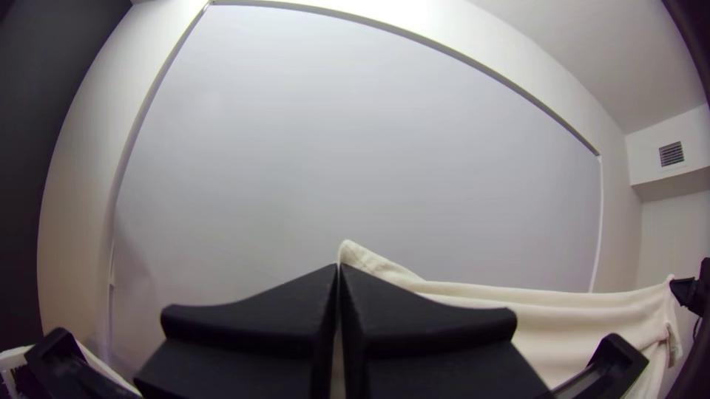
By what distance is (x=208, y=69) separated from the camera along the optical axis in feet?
2.06

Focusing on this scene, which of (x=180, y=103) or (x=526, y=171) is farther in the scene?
(x=526, y=171)

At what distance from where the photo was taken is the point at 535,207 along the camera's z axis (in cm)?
68.3

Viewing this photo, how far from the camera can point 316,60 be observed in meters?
0.65

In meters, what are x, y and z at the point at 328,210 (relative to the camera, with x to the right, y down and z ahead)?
(-0.023, 0.017, 0.638)

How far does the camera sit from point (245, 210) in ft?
2.03

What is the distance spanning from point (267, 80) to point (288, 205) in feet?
1.18

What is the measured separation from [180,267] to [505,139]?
1054 millimetres

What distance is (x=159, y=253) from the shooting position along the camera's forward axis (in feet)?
1.92

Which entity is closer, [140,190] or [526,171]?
[140,190]

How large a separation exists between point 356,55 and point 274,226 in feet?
1.76

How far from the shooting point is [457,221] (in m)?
0.66

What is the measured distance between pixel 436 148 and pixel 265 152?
0.46 meters

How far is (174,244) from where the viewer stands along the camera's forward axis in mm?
592

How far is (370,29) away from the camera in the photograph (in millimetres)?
670

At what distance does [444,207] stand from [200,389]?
2.312 ft

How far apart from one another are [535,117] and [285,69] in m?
0.89

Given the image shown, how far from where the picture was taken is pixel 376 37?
66.9cm

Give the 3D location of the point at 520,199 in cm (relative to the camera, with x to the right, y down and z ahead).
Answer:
(60.0, -1.7, 68.0)

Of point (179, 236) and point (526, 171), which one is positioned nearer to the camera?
point (179, 236)

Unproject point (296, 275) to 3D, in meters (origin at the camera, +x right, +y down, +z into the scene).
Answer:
(-0.103, 0.179, 0.622)
